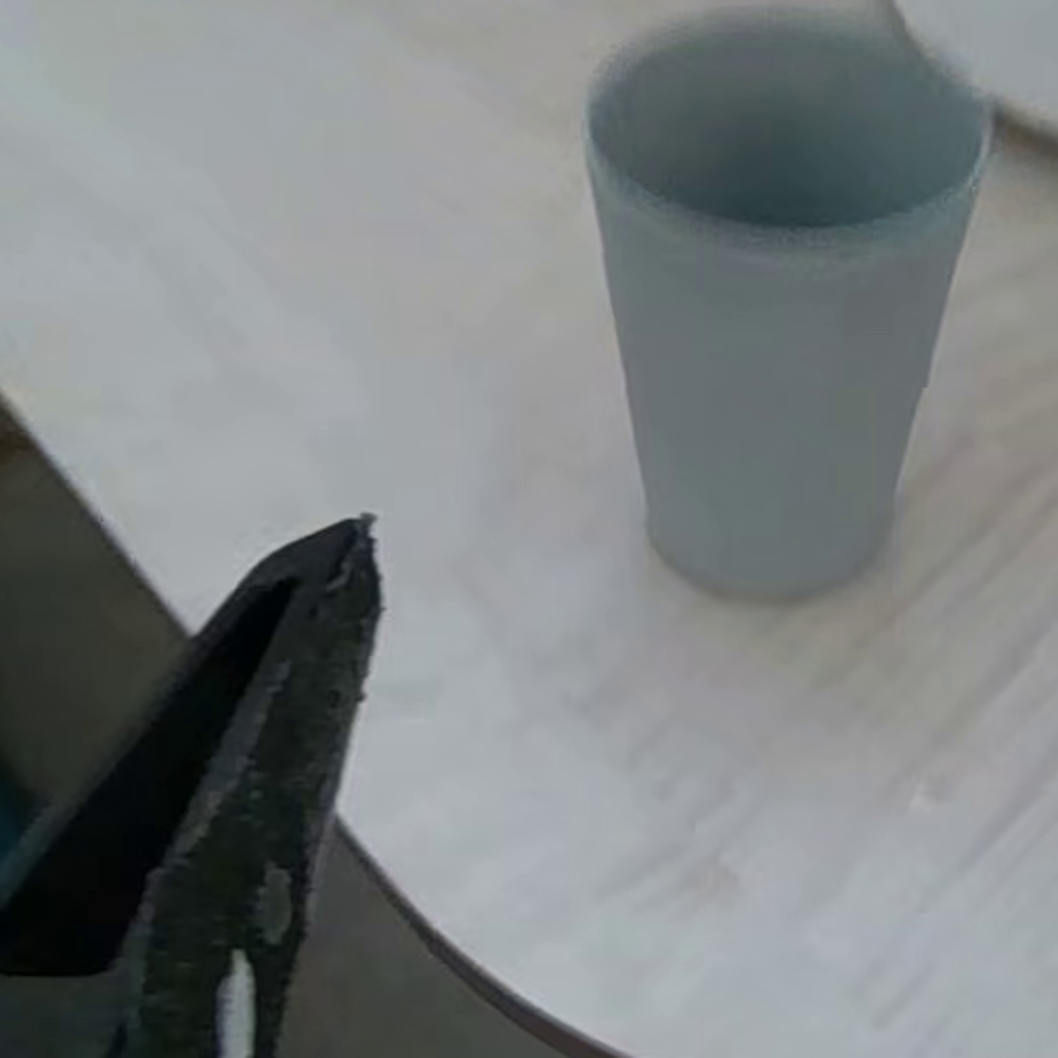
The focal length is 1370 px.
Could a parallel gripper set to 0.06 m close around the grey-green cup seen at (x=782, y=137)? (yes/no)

No

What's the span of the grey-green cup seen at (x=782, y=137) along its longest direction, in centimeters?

~13.5 cm

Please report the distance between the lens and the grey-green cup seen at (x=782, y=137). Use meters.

~0.313 m

